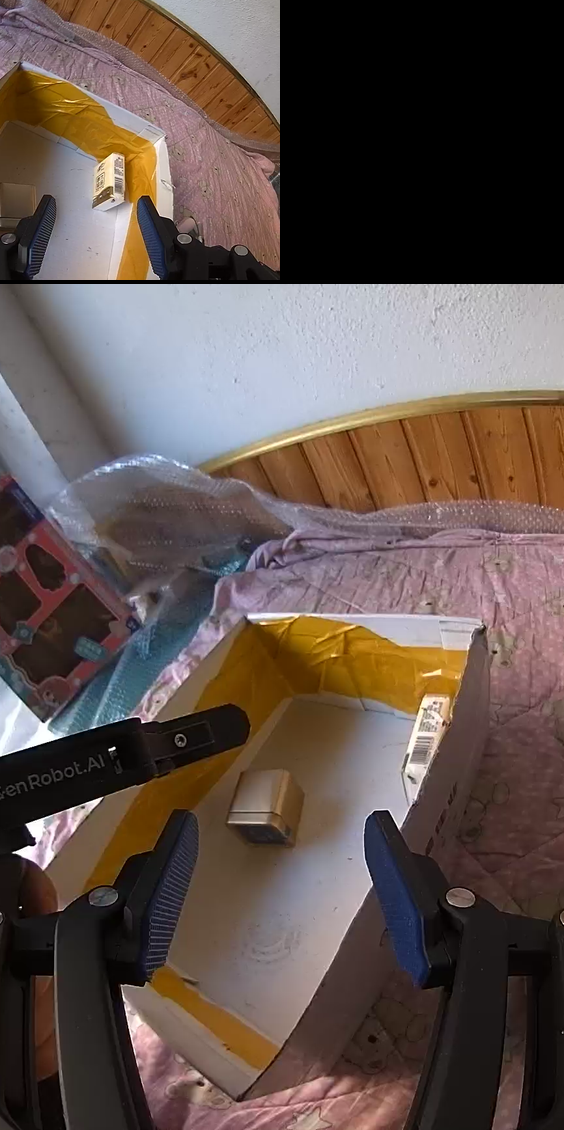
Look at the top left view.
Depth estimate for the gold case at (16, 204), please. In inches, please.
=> About 7in.
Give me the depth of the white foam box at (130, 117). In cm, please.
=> About 27cm.
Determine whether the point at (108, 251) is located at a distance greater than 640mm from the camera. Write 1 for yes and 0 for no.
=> 0
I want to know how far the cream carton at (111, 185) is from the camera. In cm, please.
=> About 27cm.
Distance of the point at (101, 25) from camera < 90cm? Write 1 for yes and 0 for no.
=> 1
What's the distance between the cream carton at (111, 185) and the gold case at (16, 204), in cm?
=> About 13cm.
